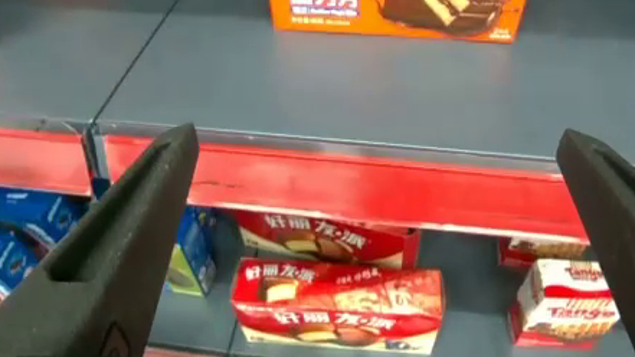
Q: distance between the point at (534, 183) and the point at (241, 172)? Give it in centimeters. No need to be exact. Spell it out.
Seventeen centimetres
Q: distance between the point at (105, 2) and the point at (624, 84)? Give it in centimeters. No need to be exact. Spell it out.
Forty centimetres
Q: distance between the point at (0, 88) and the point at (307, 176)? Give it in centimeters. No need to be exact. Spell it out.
Twenty-two centimetres
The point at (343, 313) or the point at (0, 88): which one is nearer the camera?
The point at (0, 88)
